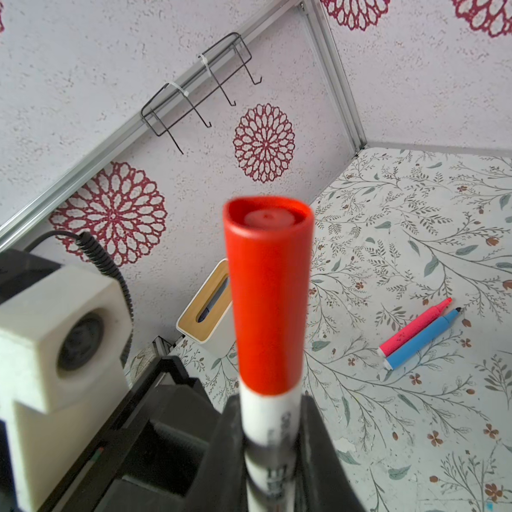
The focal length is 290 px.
To shove the blue pen seen at column 441, row 324 toward the middle of the image, which side of it do you press on, right or left? -> right
If a depth image from this camera shows near things brighter, would the red pen cap seen at column 267, row 317 appear brighter than the blue pen seen at column 441, row 324? -> yes
Reading the scene right to left like a line of text, which comes first, the smooth plastic pink pen seen at column 409, row 331 or the red pen cap seen at column 267, row 317? -> the smooth plastic pink pen
If the smooth plastic pink pen seen at column 409, row 331 were nudged slightly to the left in the image, would the gap between it and the red pen cap seen at column 267, row 317 in the photo shrink? -> yes
Moving sideways, through which edge could the blue pen seen at column 441, row 324 leave the frame only after the longer trip: right or left? -> left
